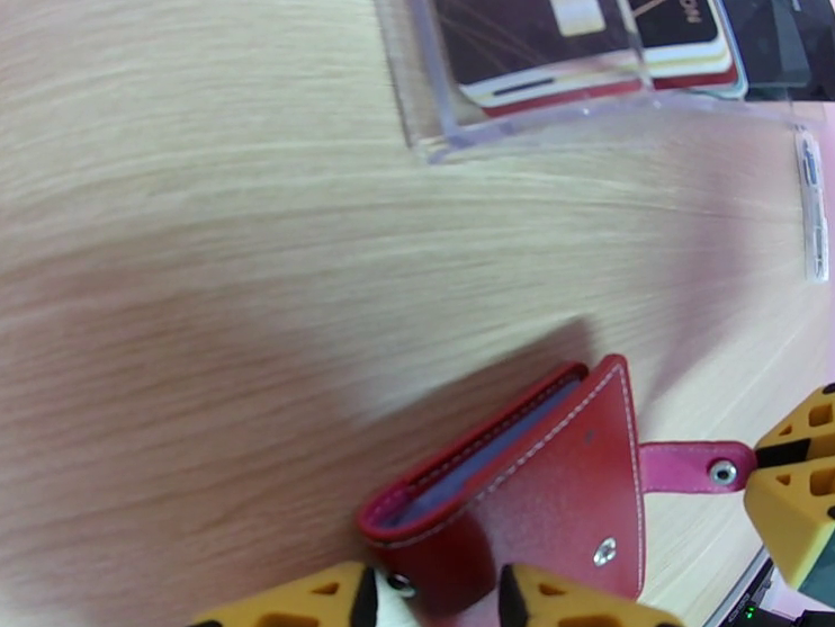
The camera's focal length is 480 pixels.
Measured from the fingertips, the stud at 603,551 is 5.5 centimeters away.
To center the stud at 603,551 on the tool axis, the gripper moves 4.7 centimeters to the right and 2.1 centimeters down.
